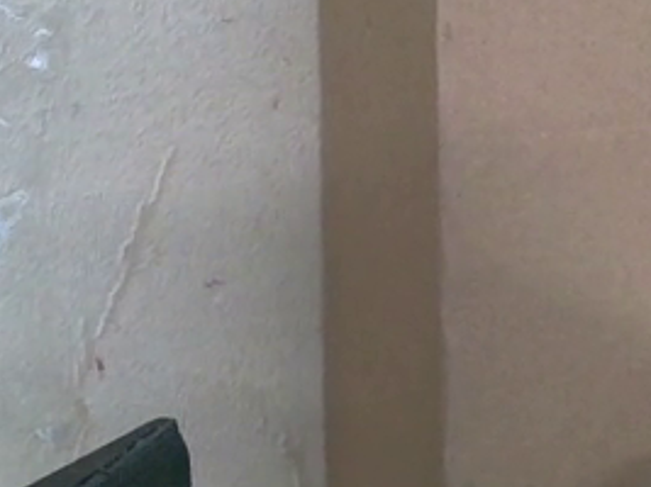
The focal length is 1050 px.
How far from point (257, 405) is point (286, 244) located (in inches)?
1.20

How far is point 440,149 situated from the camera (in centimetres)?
14.6

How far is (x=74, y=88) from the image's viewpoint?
0.196 meters

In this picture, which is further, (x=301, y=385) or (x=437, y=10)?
(x=301, y=385)

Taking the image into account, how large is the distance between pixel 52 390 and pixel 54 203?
33 mm

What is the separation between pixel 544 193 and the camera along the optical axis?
0.148 m

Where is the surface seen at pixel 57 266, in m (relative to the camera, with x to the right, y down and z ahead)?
(-0.045, 0.004, 0.194)

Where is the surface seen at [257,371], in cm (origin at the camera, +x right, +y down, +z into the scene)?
(-1.2, 2.4, 20.2)

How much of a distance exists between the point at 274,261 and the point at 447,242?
0.209 ft

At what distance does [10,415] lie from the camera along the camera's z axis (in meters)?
0.191

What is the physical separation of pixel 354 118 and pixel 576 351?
2.37 inches

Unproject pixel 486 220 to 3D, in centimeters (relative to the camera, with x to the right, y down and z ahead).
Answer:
(2.3, -0.3, 14.6)

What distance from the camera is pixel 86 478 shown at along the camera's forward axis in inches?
4.87

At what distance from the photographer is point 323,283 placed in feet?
0.672

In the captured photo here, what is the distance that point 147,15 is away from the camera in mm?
200

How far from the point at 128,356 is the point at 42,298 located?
0.69 inches

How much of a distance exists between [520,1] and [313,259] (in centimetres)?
7.4

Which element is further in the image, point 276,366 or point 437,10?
point 276,366

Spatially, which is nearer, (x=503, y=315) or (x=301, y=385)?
(x=503, y=315)

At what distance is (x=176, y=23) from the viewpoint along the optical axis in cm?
20.1

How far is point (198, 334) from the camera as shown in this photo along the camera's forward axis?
0.654 feet
